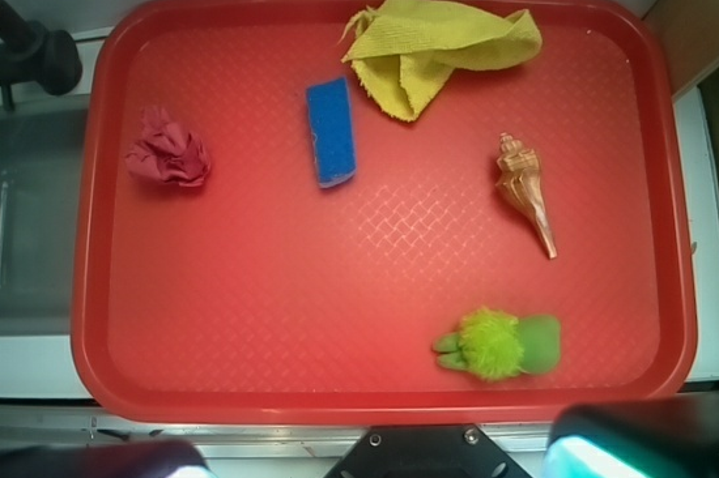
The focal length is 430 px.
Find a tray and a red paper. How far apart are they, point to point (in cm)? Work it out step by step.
Tray: pixel (94, 303), depth: about 27.2 cm
Red paper: pixel (165, 152), depth: about 25.6 cm
Gap in the image plane: about 10.8 cm
Depth gap = 27.2 - 25.6 = 1.6 cm
Distance = sqrt(gap in the image plane^2 + depth gap^2) = sqrt(10.8^2 + 1.6^2) = 10.9 cm
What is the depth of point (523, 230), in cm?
28.5
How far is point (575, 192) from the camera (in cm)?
28.7
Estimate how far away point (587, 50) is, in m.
0.295
